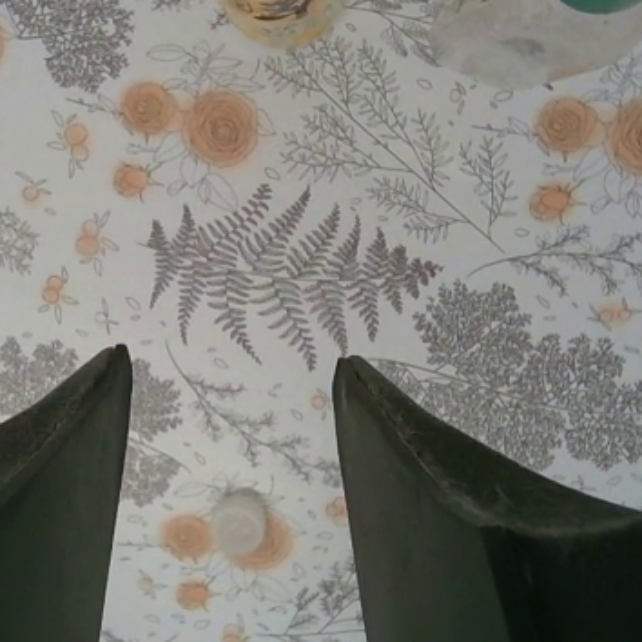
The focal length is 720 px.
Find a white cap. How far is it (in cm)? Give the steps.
Pixel: (242, 512)
Edges: (233, 492), (247, 554)
Span in pixels = sqrt((247 - 233)^2 + (554 - 492)^2) = 64 px
Real span: about 3.5 cm
Distance from the camera = focal length * real span / span in pixels = 720 * 3.5 / 64 = 39.4 cm
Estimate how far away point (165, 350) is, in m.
0.405
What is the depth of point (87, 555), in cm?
10.7
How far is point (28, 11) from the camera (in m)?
0.381
